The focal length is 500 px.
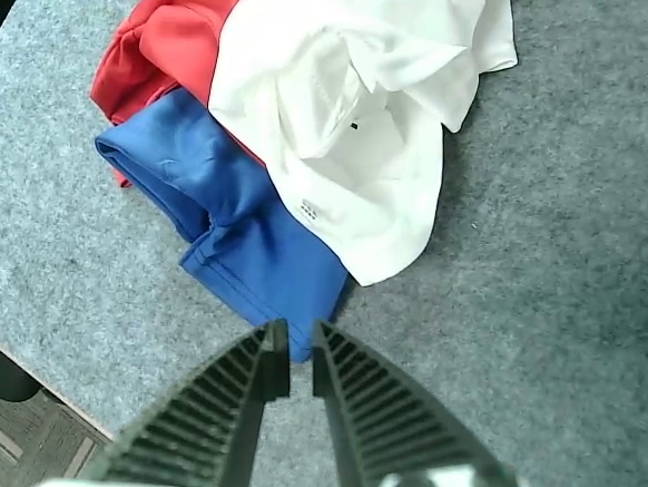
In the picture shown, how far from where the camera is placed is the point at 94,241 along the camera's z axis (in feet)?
1.114

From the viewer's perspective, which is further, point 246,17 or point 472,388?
point 472,388

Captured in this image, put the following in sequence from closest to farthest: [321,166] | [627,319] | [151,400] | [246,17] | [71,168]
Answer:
[246,17], [321,166], [627,319], [151,400], [71,168]

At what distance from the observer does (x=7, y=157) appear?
1.207 ft

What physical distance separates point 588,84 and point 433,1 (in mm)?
99

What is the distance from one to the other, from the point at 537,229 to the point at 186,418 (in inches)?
9.12

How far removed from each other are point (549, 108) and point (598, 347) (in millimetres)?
129

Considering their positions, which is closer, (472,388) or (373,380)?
(373,380)

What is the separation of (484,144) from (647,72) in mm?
90

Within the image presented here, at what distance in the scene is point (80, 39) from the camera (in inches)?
14.42

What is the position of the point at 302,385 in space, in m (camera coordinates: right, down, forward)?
(-0.013, 0.082, 0.291)

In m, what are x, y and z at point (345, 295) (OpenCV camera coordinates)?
(0.013, 0.031, 0.293)

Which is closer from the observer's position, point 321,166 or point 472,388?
point 321,166

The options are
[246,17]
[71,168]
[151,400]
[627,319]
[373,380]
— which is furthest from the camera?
[71,168]

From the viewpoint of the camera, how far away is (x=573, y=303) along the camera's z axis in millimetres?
263

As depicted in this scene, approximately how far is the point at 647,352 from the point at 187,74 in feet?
0.891

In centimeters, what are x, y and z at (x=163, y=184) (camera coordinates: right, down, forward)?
(-8.4, -3.1, 26.3)

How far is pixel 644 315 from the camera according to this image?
255mm

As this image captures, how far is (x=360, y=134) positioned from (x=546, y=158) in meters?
0.106

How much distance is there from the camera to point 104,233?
339 mm

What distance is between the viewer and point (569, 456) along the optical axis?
25.2 cm

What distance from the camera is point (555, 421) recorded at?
10.07 inches

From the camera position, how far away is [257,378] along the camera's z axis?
110 millimetres
